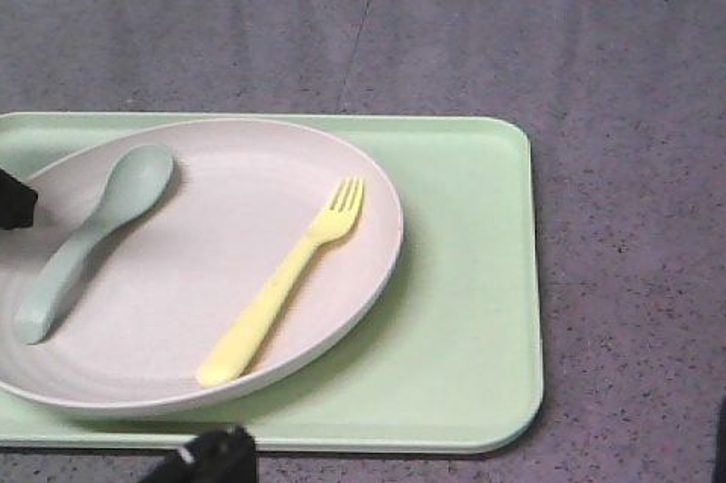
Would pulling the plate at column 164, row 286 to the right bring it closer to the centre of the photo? yes
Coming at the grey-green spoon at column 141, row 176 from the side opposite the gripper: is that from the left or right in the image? left
